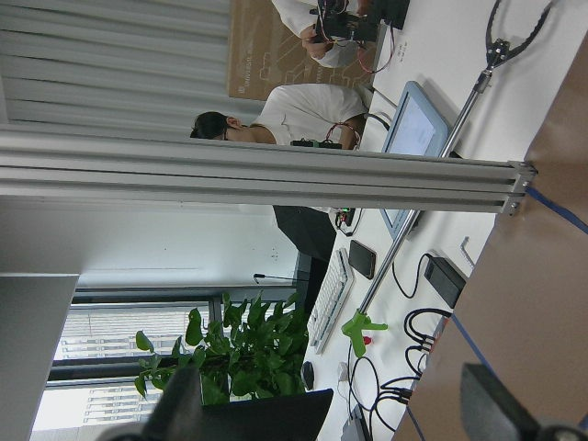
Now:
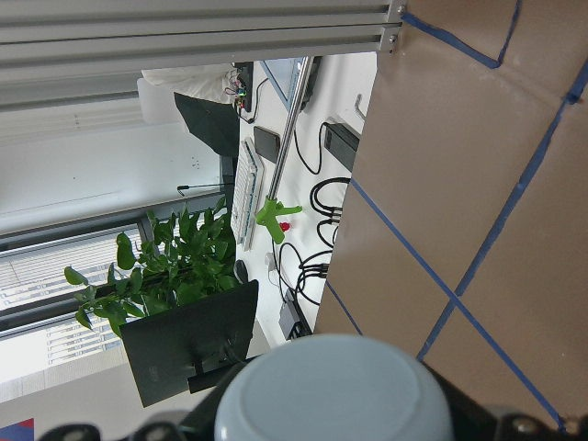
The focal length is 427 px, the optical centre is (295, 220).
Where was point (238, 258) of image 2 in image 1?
[307, 360]
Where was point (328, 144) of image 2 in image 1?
[428, 274]
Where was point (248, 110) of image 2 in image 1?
[348, 224]
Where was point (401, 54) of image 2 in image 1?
[520, 219]
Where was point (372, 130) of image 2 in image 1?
[482, 275]
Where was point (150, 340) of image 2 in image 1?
[221, 427]
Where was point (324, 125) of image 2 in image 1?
[427, 256]
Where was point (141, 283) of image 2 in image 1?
[202, 362]
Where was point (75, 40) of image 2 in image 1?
[269, 181]
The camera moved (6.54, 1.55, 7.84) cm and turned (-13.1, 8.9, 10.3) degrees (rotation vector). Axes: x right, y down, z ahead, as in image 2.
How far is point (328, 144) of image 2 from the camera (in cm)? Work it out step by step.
In image 1: (428, 274)
Lens distortion: small
Without the rotation = (428, 274) rotated by (13.1, -8.9, -10.3) degrees = (357, 158)
Parallax in x = 357 - 328 = 29 px
Pixels from centre = 357 - 295 = 62 px
Depth = (focal length * move right - pixels from centre * move ahead) / parallax = (427 * 6.54 - 62 * 7.84) / 29 = (2792.58 - 486.08) / 29 = 2306.5 / 29 = 79.5 cm
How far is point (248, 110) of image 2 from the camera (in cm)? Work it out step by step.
In image 1: (348, 224)
Lens distortion: small
Without the rotation = (348, 224) rotated by (13.1, -8.9, -10.3) degrees = (273, 122)
Parallax in x = 273 - 248 = 25 px
Pixels from centre = 273 - 295 = -22 px
Depth = (focal length * move right - pixels from centre * move ahead) / parallax = (427 * 6.54 - (-22) * 7.84) / 25 = (2792.58 - (-172.48)) / 25 = 2965.06 / 25 = 118.6 cm
